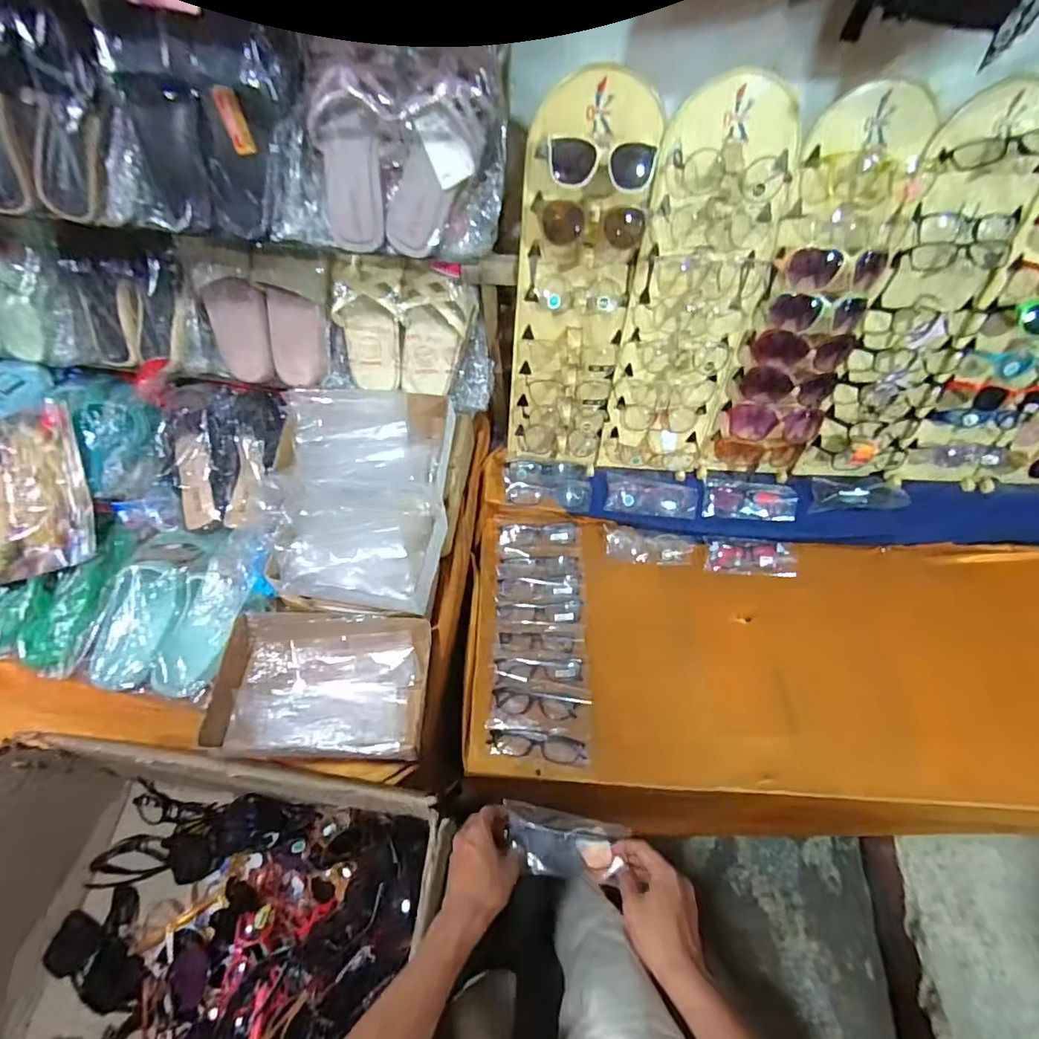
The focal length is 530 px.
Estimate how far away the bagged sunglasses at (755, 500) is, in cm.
89.7
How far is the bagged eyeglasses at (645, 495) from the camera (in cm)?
89.8
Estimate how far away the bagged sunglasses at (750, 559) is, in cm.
89.1
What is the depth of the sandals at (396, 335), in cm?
78.1
